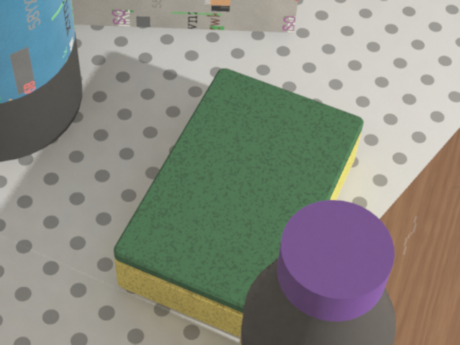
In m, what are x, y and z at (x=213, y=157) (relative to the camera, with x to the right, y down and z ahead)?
(-0.007, -0.006, 0.408)

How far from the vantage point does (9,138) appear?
425mm

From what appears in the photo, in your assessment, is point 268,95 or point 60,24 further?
point 268,95

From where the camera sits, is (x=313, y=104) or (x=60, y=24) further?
(x=313, y=104)

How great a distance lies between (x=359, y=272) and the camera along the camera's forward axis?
10.17 inches

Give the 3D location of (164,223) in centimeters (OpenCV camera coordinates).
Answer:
(-2.5, 2.0, 38.9)

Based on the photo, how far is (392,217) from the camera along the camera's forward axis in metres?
0.429

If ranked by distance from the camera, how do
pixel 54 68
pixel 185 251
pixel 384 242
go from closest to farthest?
pixel 384 242 < pixel 185 251 < pixel 54 68

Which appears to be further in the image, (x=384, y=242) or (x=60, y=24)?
(x=60, y=24)

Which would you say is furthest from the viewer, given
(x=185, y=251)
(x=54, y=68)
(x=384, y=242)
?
(x=54, y=68)

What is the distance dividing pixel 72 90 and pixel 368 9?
0.157 m

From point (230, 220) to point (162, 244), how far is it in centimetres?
2.8

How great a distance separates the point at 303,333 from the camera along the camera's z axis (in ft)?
0.894

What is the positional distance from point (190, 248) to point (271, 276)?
10.4 centimetres

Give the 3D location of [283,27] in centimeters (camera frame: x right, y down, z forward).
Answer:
(2.6, -7.0, 48.2)

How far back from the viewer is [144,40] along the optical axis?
48.0 centimetres

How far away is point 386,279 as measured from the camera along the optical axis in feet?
0.852

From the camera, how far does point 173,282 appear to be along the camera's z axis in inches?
14.89

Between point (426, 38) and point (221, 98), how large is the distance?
122 millimetres

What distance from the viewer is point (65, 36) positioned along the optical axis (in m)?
0.409

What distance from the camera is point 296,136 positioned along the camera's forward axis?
16.36 inches

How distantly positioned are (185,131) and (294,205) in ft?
0.186
